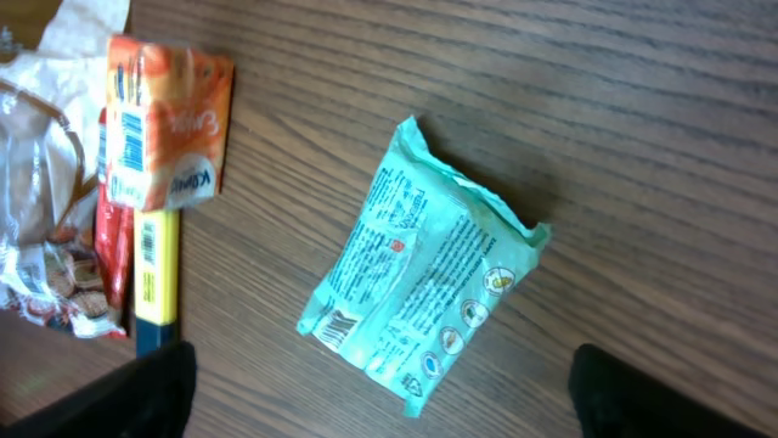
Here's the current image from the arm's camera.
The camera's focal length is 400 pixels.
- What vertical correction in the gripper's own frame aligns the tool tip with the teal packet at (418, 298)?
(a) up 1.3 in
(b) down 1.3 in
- b
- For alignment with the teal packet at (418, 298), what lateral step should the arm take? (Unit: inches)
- right 0.6 in
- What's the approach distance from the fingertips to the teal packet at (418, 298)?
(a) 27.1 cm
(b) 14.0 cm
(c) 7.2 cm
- c
